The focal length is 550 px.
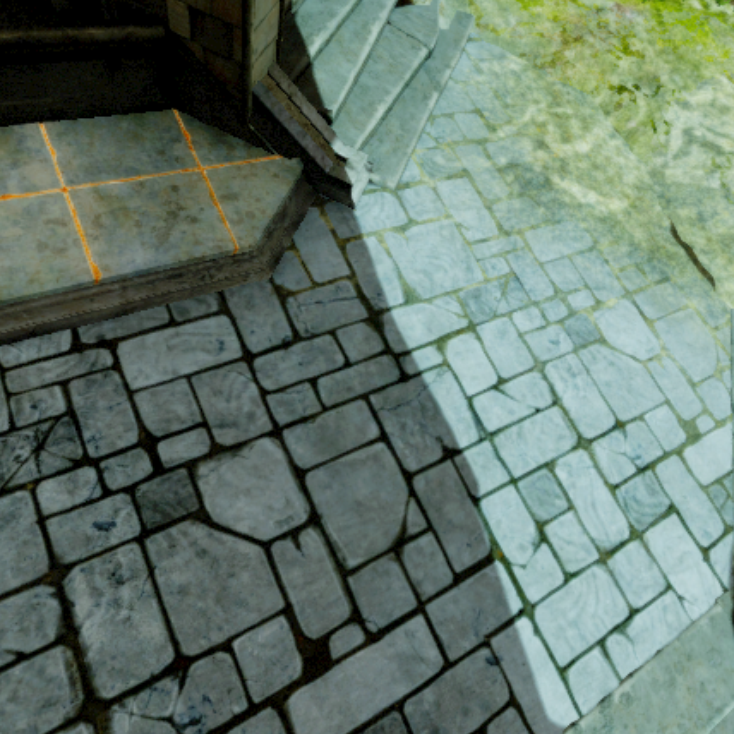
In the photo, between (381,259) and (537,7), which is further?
(537,7)

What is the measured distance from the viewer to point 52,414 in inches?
175

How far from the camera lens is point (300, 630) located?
4.16 metres

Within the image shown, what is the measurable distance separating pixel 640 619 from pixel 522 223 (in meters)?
4.30

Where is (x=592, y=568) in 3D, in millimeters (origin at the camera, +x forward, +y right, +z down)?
(4766, 2031, 1798)

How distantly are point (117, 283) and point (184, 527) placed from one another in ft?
6.74

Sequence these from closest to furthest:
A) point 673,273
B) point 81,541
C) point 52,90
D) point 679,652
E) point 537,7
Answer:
point 81,541
point 679,652
point 52,90
point 673,273
point 537,7

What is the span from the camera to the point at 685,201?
6979 millimetres

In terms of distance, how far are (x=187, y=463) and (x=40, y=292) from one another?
172 cm

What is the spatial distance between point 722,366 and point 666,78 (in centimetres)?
466

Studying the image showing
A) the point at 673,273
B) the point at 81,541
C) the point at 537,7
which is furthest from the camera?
the point at 537,7

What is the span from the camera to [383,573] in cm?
443

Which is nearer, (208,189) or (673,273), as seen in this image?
(208,189)

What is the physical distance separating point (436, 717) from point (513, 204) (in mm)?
5245

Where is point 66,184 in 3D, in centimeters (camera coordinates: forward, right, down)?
(493, -251, -156)

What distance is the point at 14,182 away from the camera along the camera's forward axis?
191 inches

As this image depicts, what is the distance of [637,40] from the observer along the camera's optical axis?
7.78 m

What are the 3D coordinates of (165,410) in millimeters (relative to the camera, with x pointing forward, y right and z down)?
(4620, -1571, 338)

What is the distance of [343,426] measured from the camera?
4.85 meters

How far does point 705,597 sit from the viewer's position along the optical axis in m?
4.85

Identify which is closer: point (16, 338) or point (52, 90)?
point (16, 338)

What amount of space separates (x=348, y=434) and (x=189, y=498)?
4.34ft

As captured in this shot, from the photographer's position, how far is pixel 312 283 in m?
5.37
